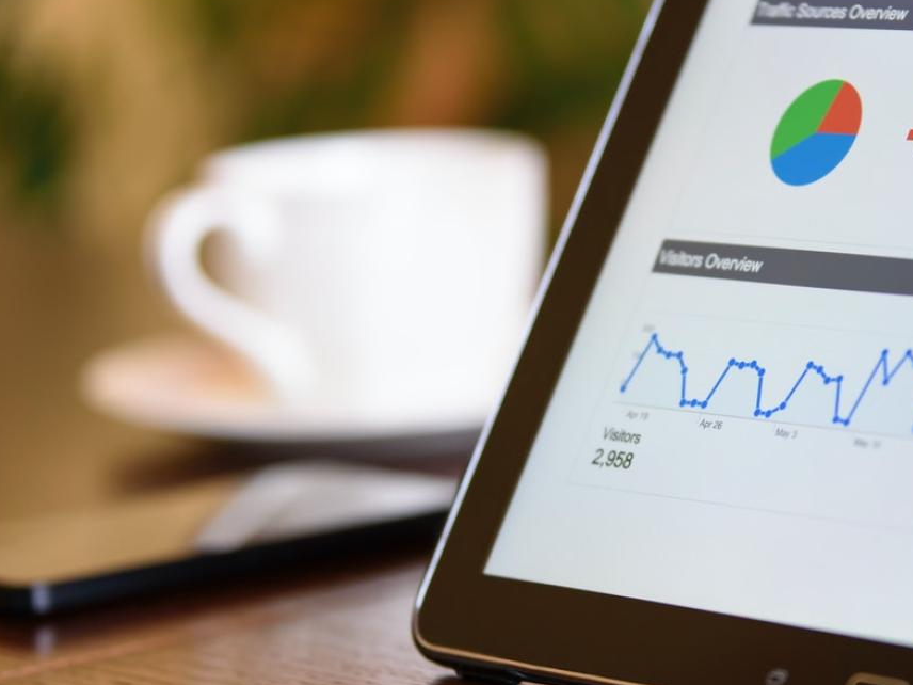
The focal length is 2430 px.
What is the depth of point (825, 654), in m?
0.43
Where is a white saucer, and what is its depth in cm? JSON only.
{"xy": [242, 399], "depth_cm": 70.7}
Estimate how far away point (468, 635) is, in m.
0.46
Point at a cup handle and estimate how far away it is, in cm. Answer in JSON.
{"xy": [211, 298], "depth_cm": 69.5}
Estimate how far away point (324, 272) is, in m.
0.69
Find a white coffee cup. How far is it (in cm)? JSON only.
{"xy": [364, 265], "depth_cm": 69.5}
